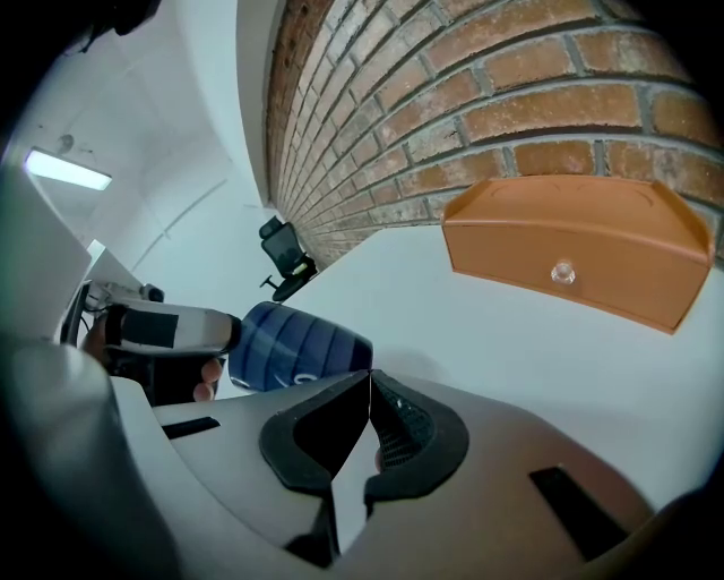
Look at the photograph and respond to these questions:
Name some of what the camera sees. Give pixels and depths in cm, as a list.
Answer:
- cup [300,347]: 9.5 cm

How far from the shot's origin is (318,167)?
55.8 cm

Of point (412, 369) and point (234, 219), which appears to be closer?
point (412, 369)

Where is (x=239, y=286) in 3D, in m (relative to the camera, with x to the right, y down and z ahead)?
(-1.954, -0.024, 2.228)

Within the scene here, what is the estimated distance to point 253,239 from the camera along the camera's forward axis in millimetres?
2179

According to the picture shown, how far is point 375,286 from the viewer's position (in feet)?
0.896

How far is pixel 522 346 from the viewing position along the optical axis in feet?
0.325

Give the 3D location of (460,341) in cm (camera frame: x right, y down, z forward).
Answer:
(7.8, 4.6, 13.1)

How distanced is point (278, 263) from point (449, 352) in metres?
2.129

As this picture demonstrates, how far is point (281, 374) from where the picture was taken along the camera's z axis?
8.6 centimetres

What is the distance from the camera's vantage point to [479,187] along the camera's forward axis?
0.184 m

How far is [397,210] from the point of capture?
1.346 feet

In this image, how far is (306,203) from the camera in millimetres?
951

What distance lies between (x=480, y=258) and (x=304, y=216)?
4.228 feet

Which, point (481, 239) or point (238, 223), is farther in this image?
point (238, 223)

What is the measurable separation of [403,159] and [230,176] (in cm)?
286.4

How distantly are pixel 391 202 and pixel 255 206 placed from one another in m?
2.560

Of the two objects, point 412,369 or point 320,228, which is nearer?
point 412,369
